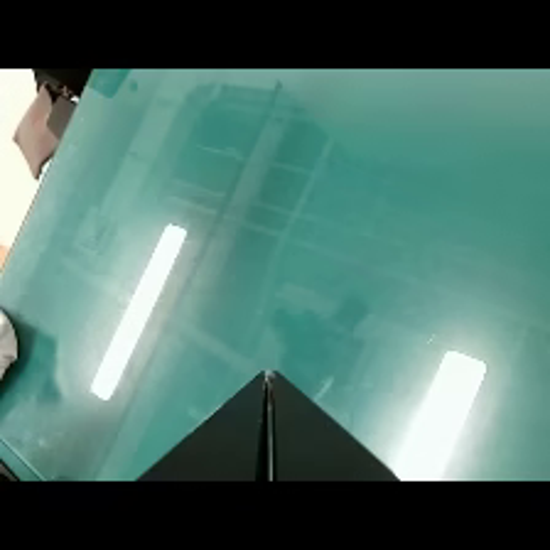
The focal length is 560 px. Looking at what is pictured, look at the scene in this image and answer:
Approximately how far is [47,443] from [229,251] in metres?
0.328

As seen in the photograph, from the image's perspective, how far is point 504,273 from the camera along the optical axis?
43.3cm

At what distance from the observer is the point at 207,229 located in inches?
24.92

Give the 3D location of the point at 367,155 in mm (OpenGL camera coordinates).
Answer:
(122, 143, -536)

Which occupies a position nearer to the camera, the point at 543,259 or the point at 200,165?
the point at 543,259

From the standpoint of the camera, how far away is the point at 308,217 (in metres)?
0.557

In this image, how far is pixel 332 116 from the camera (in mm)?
574

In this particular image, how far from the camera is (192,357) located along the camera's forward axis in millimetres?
593

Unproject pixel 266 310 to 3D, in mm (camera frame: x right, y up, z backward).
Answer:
(27, -5, -554)

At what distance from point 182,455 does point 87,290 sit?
0.644 m

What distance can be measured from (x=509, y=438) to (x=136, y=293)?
0.429m

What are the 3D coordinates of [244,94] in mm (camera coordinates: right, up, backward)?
(7, 247, -659)

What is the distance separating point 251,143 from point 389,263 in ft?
0.762

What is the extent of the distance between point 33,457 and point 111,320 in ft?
0.648

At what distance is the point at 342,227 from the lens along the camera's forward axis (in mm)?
530

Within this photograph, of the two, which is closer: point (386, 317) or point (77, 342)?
point (386, 317)

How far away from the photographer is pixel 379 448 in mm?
451

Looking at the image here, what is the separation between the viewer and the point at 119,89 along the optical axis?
0.815 m

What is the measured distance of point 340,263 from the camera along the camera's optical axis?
0.521 meters

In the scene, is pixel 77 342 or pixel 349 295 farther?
pixel 77 342

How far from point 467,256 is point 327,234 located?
0.133 metres
